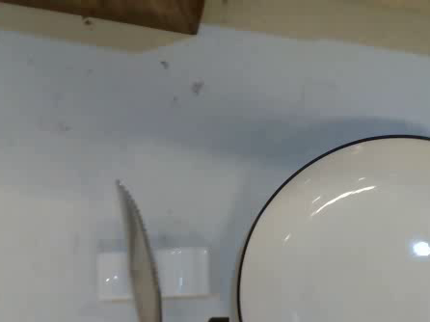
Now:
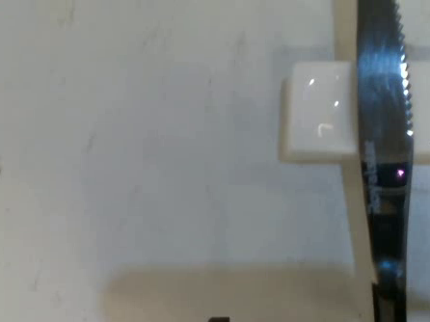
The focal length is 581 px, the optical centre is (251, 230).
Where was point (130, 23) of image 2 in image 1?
[15, 231]
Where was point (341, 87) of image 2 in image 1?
[124, 265]
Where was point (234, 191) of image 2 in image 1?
[77, 321]
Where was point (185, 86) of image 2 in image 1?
[47, 264]
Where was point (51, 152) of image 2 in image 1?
out of view
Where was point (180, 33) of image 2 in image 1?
[43, 235]
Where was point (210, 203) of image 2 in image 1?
out of view
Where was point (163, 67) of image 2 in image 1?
[34, 255]
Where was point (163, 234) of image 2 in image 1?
out of view
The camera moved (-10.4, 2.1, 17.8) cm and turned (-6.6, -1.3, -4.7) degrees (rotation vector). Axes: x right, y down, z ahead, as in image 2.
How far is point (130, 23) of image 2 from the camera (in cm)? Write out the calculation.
Same point in image 1: (15, 231)
Lens distortion: small
Without the rotation = (15, 231) rotated by (6.6, 1.3, 4.7) degrees = (32, 145)
Shift in y = 145 - 23 = 122 px
Pixels from centre = 145 - 230 = -85 px
Depth = (focal length · move down - pixels from centre · move ahead) / shift = (581 · 2.1 - (-85) · 17.8) / 122 = (1220.1 - (-1513)) / 122 = 2733.1 / 122 = 22.4 cm
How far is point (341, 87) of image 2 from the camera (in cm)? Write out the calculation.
Same point in image 1: (124, 265)
Lens distortion: small
Without the rotation = (124, 265) rotated by (6.6, 1.3, 4.7) degrees = (138, 188)
Shift in x = 138 - 341 = -203 px
Pixels from centre = 138 - 251 = -113 px
Depth = (focal length · move right - pixels from centre · move ahead) / shift = (581 · (-10.4) - (-113) · 17.8) / (-203) = (-6042.4 - (-2011.4)) / (-203) = -4031 / (-203) = 19.9 cm
